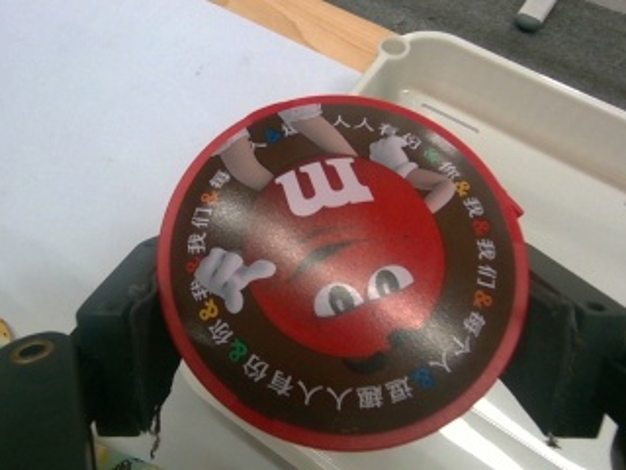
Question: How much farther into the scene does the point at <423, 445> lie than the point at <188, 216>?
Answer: 102 mm.

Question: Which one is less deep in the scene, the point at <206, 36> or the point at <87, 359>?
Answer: The point at <87, 359>.

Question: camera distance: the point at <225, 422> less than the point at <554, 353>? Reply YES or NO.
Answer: NO.

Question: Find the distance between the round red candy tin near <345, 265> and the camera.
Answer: 76 mm.

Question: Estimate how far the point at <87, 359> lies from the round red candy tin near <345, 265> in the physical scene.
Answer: 45 mm.

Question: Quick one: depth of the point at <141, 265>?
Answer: 80 mm.

